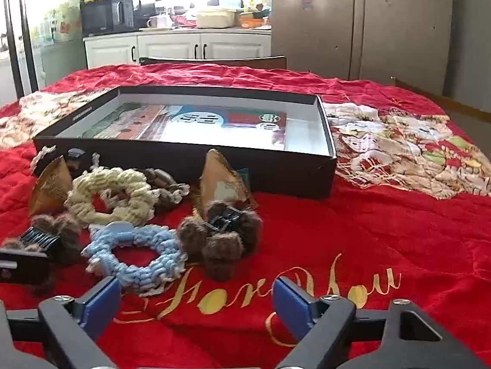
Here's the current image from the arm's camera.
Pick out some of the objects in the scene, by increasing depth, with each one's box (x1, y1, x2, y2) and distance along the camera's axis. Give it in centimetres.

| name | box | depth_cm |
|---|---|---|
| light blue scrunchie | [82, 222, 187, 295] | 19.5 |
| brown fuzzy hair clip | [177, 201, 262, 281] | 19.9 |
| cream scrunchie | [65, 167, 157, 226] | 23.8 |
| wooden chair | [139, 56, 287, 70] | 84.4 |
| white kitchen cabinet | [201, 32, 271, 60] | 177.7 |
| white plastic container | [196, 7, 236, 28] | 183.0 |
| white kitchen cabinet | [138, 33, 202, 59] | 187.4 |
| white kitchen cabinet | [85, 34, 138, 68] | 205.3 |

